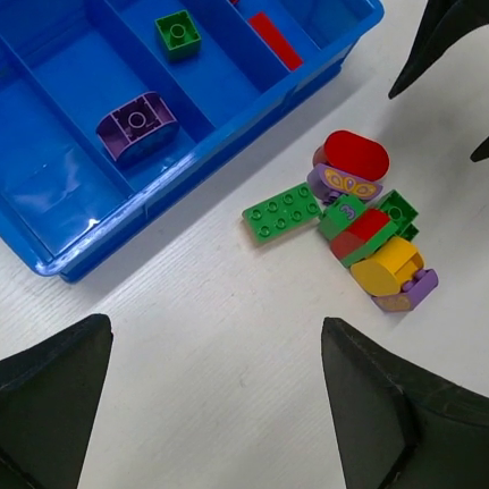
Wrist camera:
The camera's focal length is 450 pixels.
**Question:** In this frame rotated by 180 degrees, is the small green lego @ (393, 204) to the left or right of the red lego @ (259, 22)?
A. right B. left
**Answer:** B

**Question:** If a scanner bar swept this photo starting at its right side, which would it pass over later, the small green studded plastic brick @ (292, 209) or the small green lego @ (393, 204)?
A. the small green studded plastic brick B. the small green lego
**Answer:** A

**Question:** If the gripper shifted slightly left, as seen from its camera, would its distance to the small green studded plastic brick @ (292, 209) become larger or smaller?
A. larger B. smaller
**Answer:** A

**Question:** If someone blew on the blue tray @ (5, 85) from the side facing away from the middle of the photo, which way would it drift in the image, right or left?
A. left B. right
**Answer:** B

